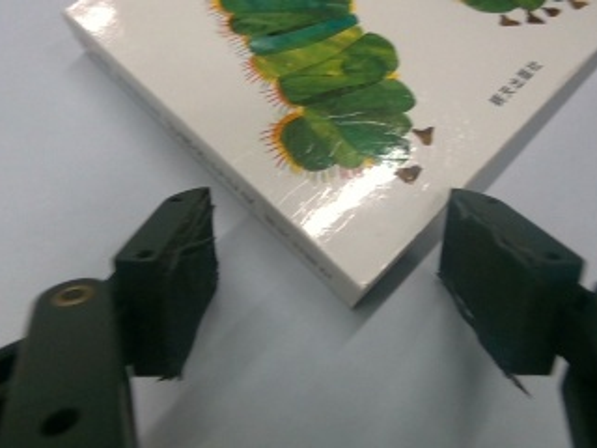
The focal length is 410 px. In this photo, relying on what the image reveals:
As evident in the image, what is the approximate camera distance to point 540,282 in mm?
66

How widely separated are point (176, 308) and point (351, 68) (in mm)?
81

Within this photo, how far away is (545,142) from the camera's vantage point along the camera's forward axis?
129mm

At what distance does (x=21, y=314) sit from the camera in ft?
0.34

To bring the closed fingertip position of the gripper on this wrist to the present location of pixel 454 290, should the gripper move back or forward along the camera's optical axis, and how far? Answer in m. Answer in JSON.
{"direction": "back", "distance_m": 0.020}

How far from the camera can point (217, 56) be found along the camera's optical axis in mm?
115

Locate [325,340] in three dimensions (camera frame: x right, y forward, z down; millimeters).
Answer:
(7, 102, 29)

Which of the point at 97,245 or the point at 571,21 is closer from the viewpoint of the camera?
the point at 97,245

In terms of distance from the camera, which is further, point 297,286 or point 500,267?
point 297,286

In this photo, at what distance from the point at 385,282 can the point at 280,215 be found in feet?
0.12

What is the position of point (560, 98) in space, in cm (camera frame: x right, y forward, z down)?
(8.9, 13.5, -4.3)

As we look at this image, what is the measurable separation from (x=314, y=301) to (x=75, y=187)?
0.254ft

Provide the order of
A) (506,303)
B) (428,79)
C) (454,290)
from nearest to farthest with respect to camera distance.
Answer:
(506,303) < (454,290) < (428,79)

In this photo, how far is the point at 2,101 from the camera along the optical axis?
0.13 metres

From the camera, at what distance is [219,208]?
0.12m

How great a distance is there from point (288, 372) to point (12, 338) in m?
0.07

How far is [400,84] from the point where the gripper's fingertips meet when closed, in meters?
0.04

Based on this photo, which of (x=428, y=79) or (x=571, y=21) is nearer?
(x=428, y=79)

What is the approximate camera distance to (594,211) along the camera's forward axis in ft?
0.39

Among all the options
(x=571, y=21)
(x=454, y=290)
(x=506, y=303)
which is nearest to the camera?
(x=506, y=303)

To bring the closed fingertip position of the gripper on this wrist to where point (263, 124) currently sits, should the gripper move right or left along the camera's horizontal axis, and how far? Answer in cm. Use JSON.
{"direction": "left", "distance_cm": 2.0}

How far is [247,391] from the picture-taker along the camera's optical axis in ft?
0.32

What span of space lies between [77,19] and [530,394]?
164 millimetres

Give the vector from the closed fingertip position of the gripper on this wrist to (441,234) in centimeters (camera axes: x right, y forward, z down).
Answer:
(2.9, 0.1, 0.1)

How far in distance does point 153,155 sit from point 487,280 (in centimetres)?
9.9

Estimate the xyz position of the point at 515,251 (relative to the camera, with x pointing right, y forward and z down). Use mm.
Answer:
(38, 70, 5)

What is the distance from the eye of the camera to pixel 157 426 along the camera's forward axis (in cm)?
9.3
